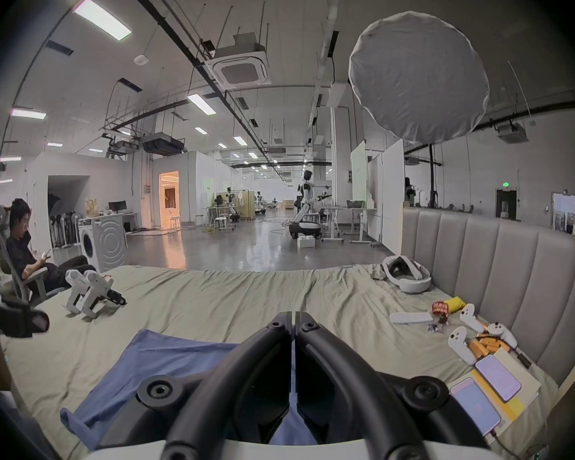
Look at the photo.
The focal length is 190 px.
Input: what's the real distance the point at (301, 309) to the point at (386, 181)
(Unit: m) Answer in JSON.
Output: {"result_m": 3.04}
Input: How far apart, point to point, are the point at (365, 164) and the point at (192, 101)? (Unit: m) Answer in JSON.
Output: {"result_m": 4.19}
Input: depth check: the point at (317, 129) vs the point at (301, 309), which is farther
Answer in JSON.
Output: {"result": "point at (317, 129)"}
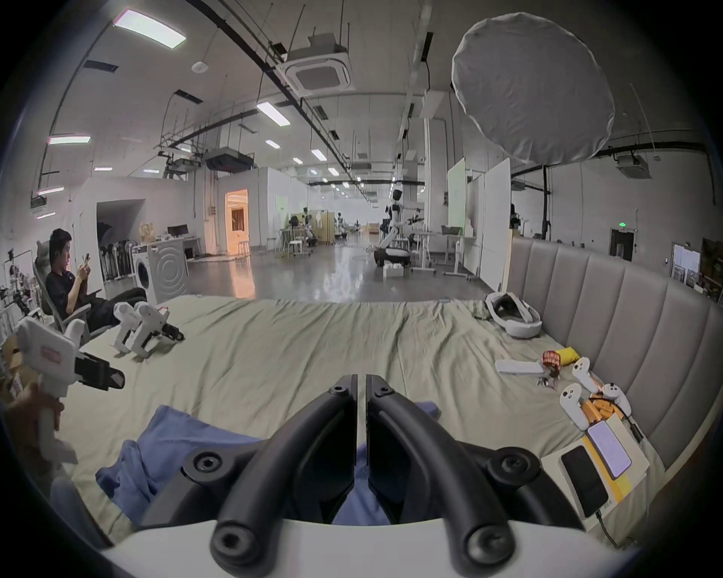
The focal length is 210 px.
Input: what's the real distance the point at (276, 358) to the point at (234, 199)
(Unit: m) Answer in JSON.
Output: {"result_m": 7.77}
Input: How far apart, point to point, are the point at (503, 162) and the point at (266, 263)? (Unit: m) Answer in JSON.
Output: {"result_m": 5.03}
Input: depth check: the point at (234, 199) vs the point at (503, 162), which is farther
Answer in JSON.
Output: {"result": "point at (234, 199)"}
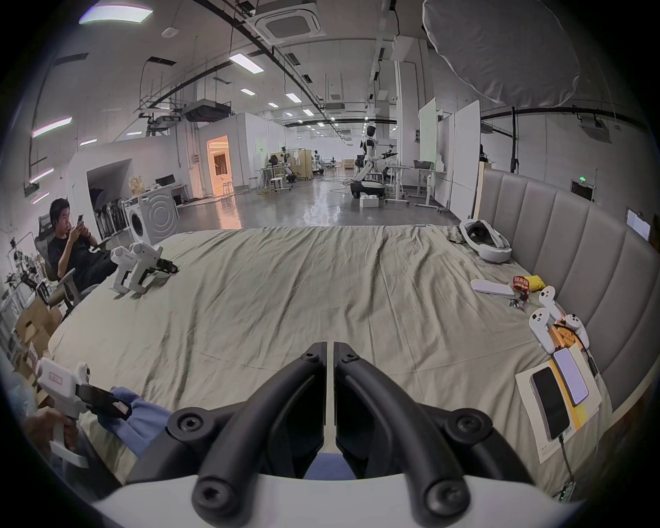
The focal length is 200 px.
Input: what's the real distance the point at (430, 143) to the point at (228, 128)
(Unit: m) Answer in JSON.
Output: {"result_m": 6.33}
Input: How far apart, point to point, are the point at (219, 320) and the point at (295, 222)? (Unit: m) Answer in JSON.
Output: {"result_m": 2.64}
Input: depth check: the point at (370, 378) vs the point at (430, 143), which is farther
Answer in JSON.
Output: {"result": "point at (430, 143)"}
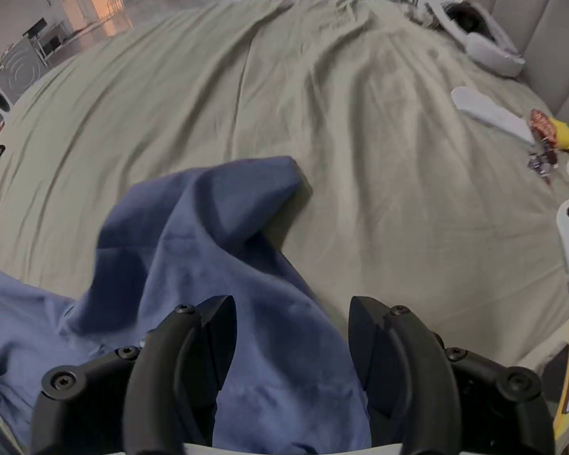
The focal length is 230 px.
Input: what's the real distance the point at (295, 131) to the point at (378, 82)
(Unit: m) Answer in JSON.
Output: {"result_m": 0.13}
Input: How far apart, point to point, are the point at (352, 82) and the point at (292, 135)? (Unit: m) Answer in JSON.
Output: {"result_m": 0.11}
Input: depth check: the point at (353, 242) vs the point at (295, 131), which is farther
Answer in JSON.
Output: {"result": "point at (295, 131)"}
